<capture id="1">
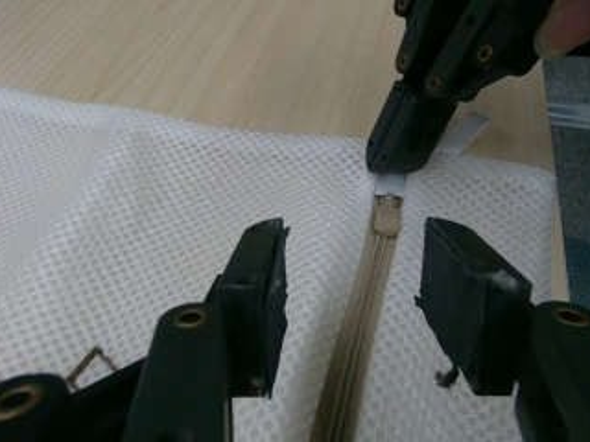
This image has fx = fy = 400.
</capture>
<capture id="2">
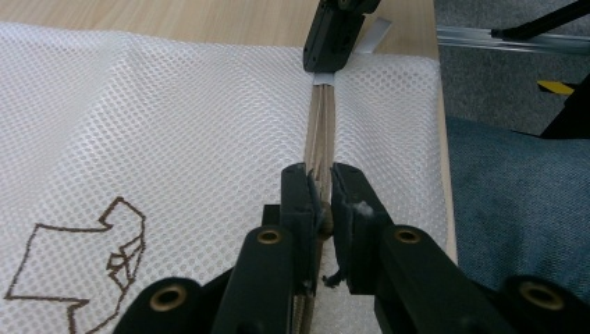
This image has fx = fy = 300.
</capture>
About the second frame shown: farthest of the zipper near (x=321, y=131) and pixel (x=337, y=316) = The zipper near (x=321, y=131)
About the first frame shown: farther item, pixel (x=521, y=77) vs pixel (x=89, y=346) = Pixel (x=521, y=77)
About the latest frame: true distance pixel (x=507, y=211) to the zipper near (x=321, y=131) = 14 centimeters
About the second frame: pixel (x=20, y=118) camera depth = 19 centimeters
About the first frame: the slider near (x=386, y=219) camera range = 17 centimeters
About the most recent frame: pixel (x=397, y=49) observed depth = 21 centimeters
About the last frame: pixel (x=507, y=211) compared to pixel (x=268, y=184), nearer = Pixel (x=268, y=184)
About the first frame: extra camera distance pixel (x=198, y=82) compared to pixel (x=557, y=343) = 19 centimeters
